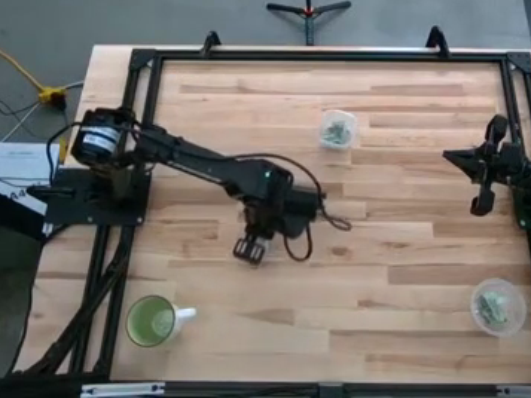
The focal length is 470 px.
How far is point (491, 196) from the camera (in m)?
0.84
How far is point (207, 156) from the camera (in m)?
0.73
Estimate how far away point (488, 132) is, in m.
0.94
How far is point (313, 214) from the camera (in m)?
0.82
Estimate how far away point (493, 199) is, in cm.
84.0
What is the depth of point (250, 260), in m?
0.88
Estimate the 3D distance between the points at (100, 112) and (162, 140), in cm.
11.1
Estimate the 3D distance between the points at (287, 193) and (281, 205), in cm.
2.6
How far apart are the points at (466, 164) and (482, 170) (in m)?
0.03
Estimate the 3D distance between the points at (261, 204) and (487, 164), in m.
0.43
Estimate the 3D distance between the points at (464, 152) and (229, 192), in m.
0.44
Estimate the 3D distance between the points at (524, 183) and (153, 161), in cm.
63.6
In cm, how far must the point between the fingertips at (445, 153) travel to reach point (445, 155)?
0.7
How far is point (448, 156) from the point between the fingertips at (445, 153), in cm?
1.1
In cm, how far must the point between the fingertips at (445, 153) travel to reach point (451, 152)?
1.2
